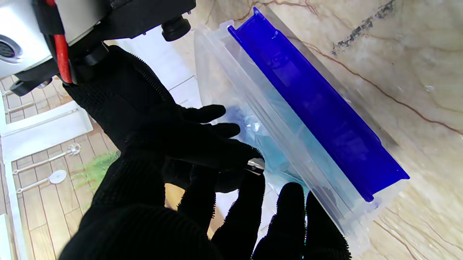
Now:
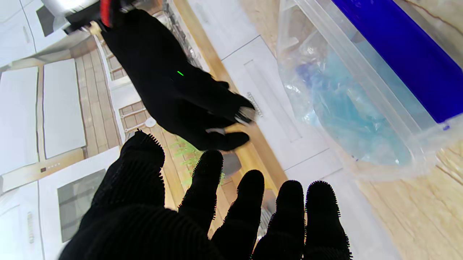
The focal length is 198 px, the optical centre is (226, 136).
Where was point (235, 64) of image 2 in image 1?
hidden
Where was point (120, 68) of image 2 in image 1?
[22, 108]
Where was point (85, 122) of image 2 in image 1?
out of view
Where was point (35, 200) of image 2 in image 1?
out of view
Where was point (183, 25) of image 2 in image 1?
hidden
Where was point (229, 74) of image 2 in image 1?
hidden
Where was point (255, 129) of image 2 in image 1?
hidden
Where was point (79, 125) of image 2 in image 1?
out of view
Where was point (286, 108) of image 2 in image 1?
hidden
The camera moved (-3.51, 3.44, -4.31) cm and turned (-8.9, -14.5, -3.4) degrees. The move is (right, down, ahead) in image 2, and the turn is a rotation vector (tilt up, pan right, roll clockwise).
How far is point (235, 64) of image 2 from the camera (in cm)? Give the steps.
Match in image 1: hidden, so can't triangulate
Depth by eye: about 55.4 cm
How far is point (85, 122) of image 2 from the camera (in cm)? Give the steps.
Match in image 1: out of view, so can't triangulate
Depth by eye: about 54.0 cm
